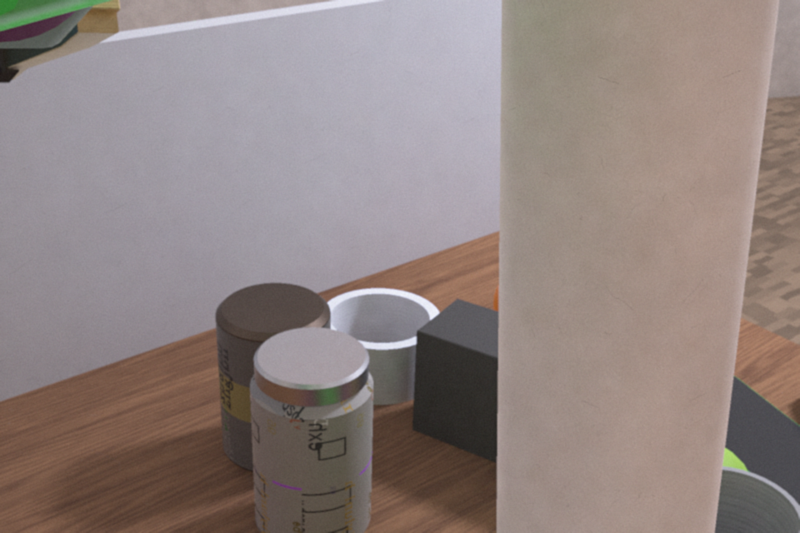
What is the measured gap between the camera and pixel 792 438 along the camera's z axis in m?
0.729

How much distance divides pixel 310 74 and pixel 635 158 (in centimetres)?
56.0

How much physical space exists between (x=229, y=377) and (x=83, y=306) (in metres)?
0.172

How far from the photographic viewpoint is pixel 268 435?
0.586 metres

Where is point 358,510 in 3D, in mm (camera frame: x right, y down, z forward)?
(-25, 146, 619)

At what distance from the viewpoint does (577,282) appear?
31.8cm

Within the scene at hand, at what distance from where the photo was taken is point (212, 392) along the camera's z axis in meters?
0.773

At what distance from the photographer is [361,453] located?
601 millimetres

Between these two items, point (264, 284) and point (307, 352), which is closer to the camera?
point (307, 352)

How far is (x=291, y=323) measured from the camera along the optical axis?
65.0cm

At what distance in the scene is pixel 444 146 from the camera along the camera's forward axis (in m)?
0.951

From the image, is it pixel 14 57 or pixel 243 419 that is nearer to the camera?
pixel 14 57

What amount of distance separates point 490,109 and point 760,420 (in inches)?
15.15

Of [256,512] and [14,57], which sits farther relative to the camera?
[256,512]

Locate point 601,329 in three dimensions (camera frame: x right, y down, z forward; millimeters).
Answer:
(62, 19, 321)

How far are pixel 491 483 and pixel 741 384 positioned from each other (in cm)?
23.0

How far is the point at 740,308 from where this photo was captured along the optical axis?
1.110 ft
